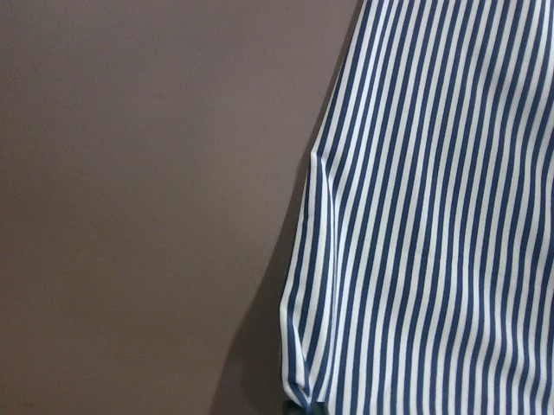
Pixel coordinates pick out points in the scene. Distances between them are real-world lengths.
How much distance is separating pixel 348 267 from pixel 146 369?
0.112 metres

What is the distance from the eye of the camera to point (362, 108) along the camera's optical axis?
0.214 m

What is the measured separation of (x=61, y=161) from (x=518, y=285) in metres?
0.247

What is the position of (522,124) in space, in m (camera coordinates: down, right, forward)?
(-0.045, 0.131, 0.214)

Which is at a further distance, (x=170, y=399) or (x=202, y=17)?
(x=202, y=17)

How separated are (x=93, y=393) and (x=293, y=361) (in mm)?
102

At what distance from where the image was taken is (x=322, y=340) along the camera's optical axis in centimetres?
18.6

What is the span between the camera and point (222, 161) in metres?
0.212

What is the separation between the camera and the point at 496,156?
0.213m

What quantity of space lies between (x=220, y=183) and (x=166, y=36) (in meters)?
0.088

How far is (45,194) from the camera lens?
0.686ft

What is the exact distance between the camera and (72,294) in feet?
0.664

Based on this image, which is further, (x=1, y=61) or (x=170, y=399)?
(x=1, y=61)

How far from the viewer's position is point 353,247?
205 mm

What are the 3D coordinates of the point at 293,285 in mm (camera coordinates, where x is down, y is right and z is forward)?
(37, 8, 194)

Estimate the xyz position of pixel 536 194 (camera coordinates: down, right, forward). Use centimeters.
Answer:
(-0.8, 13.6, 21.1)

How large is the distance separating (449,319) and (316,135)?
0.380 ft

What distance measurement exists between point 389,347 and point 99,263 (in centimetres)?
15.1

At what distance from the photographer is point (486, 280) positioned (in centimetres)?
20.7

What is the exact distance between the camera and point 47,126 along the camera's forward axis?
214 millimetres
